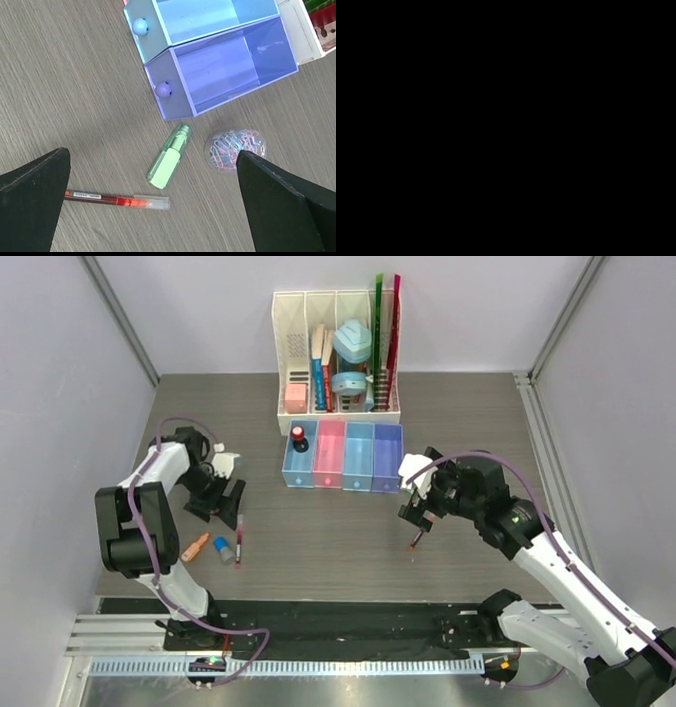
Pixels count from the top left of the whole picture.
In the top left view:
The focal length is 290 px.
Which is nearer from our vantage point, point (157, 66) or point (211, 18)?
point (157, 66)

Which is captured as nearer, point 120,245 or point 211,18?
point 120,245

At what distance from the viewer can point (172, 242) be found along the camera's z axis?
0.355m

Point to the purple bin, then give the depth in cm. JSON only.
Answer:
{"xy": [230, 65], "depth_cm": 40.5}

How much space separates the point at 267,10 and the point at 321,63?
18.1cm

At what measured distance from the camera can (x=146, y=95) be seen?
0.356 meters

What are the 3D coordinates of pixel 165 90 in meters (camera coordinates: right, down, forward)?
(-0.003, -0.039, 0.318)

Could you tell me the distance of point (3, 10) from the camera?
0.976 ft

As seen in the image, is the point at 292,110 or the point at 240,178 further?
the point at 292,110

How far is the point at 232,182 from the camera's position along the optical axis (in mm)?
396

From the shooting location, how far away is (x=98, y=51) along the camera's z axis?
33.6 cm

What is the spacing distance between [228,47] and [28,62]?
25.8 centimetres

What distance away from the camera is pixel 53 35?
317 millimetres

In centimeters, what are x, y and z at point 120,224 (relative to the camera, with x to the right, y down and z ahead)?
(-5.5, 11.2, 33.1)

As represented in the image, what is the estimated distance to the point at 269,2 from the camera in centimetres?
35.9

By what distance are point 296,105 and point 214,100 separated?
0.517ft

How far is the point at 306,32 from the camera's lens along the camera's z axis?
0.364 meters

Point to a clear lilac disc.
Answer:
[233, 150]

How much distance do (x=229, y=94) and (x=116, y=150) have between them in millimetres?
170
